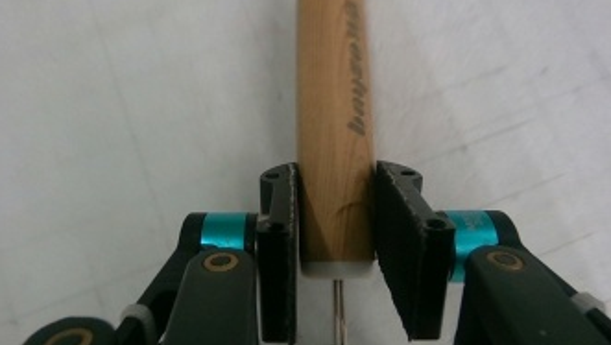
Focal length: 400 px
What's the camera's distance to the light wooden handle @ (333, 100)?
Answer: 9.2 centimetres.
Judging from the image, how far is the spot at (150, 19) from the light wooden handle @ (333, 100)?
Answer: 8.5 centimetres.
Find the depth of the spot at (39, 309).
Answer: 11.5 centimetres.
